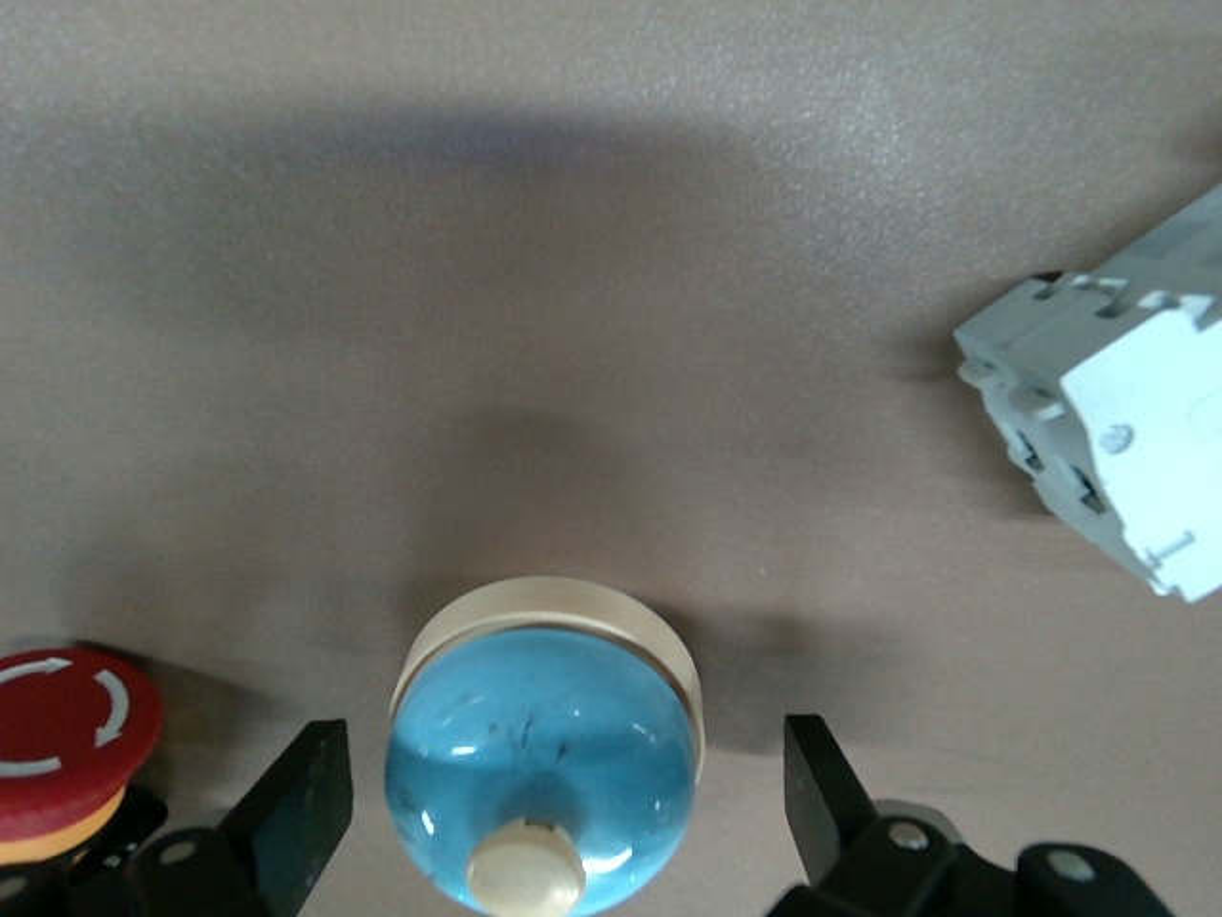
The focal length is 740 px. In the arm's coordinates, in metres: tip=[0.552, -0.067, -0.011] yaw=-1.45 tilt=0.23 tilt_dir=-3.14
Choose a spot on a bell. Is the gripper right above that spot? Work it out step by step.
Bell: at (539, 765)
Where the gripper would land: (566, 730)
Gap right in the picture ≈ 0.000 m
Gap up in the picture ≈ 0.024 m, after correcting for the viewing angle (in raw pixels, the point is below the landing spot)
Picture right, in the arm's axes = (cos(yaw), sin(yaw)) = (cos(-1.45), sin(-1.45)) = (0.121, -0.993)
Picture up, in the arm's axes = (-sin(yaw), cos(yaw)) = (0.993, 0.121)
Move = gap right * picture right + gap up * picture up = 0.000 * (0.121, -0.993) + 0.024 * (0.993, 0.121) = (0.024, 0.003) m
Goal = tip + move = (0.552, -0.067) + (0.024, 0.003) = (0.576, -0.064) m
Distance to move = sqrt(0.024^2 + 0.003^2) = 0.024 m
Lined up (within 0.02 m)? 0.024 >= 0.02, so no
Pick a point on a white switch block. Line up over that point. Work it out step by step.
White switch block: at (1117, 451)
Where the gripper would land: (566, 730)
Gap right in the picture ≈ 0.081 m
Gap up in the picture ≈ 0.079 m
Picture right, in the arm's axes = (cos(yaw), sin(yaw)) = (cos(-1.45), sin(-1.45)) = (0.121, -0.993)
Picture up, in the arm's axes = (-sin(yaw), cos(yaw)) = (0.993, 0.121)
Move = gap right * picture right + gap up * picture up = 0.081 * (0.121, -0.993) + 0.079 * (0.993, 0.121) = (0.088, -0.071) m
Goal = tip + move = (0.552, -0.067) + (0.088, -0.071) = (0.640, -0.138) m
Distance to move = sqrt(0.088^2 + (-0.071)^2) = 0.113 m
Already lined up (within 0.02 m)? 0.113 >= 0.02, so no
